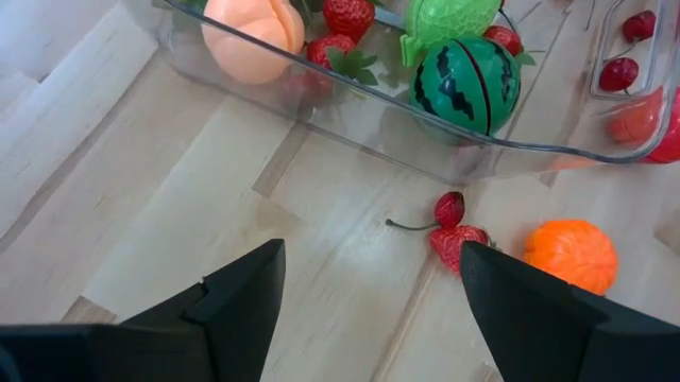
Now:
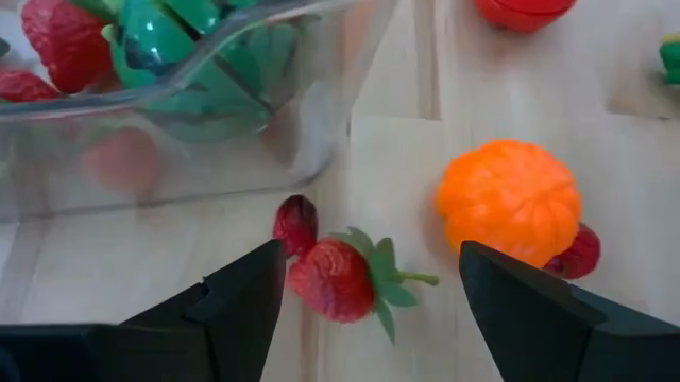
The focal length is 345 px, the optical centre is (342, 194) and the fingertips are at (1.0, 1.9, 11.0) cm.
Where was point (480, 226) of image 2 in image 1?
[553, 265]
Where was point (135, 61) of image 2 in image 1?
[447, 90]
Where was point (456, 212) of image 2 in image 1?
[542, 250]
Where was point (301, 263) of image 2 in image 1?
[442, 231]
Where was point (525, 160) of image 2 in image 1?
[597, 241]
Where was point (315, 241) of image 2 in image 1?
[458, 223]
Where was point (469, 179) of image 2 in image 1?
[558, 236]
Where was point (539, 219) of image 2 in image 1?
[588, 278]
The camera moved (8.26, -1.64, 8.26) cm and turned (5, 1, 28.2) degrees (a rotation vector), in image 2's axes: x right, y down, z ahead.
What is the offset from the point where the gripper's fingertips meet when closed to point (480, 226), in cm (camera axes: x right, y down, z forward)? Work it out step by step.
Match in image 1: (553, 265)
Lens distortion: small
With the camera's turn undone = (553, 265) rotated by (-5, -1, -28.2) degrees = (562, 187)
Parallax in x = 562 - 480 = 82 px
Pixels from centre = 562 - 342 = 220 px
Depth = (focal length * move right - pixels from centre * move ahead) / parallax = (345 * 8.26 - 220 * 8.26) / 82 = (2849.7 - 1817.2) / 82 = 1032.5 / 82 = 12.6 cm
Right of the camera = (x - centre x) * depth / focal length = (480 - 342) * 12.6 / 345 = 5.0 cm
Down from the camera = (y - centre y) * depth / focal length = (226 - 194) * 12.6 / 345 = 1.2 cm
Offset = (right, down, depth) - fingertips = (5.0, 1.2, 12.6) - (1.0, 1.9, 11.0) = (4.0, -0.7, 1.6) cm
Between the fingers? no
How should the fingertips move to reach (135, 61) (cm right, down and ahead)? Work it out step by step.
Match in image 1: (447, 90)
Lens distortion: small
With the camera's turn undone = (447, 90) rotated by (-5, -1, -28.2) degrees = (385, 87)
Parallax in x = 385 - 135 = 250 px
Pixels from centre = 385 - 342 = 43 px
Depth = (focal length * move right - pixels from centre * move ahead) / parallax = (345 * 8.26 - 43 * 8.26) / 250 = (2849.7 - 355.18) / 250 = 2494.52 / 250 = 10.0 cm
Right of the camera = (x - centre x) * depth / focal length = (135 - 342) * 10.0 / 345 = -6.0 cm
Down from the camera = (y - centre y) * depth / focal length = (61 - 194) * 10.0 / 345 = -3.9 cm
Offset = (right, down, depth) - fingertips = (-6.0, -3.9, 10.0) - (1.0, 1.9, 11.0) = (-7.0, -5.8, -1.0) cm
Between the fingers? no
